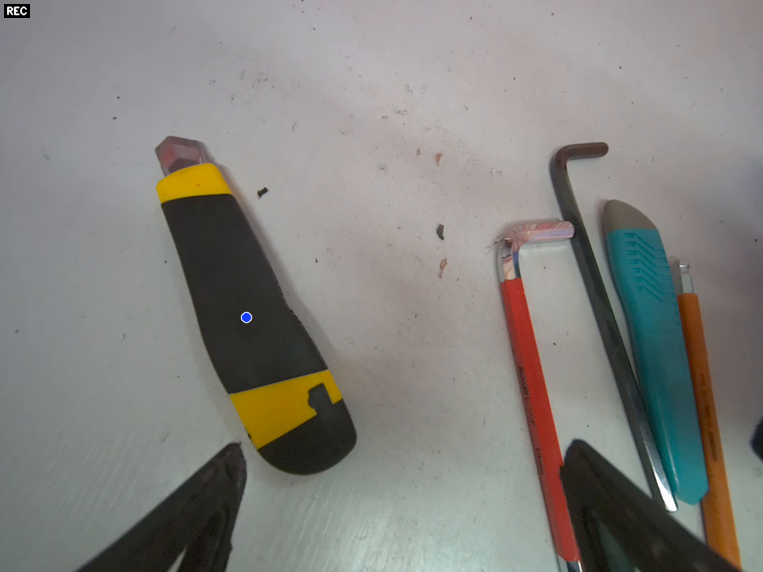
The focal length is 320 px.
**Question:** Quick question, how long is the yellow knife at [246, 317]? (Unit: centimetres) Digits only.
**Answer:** 16

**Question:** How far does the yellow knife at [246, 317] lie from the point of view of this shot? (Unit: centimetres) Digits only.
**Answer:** 14

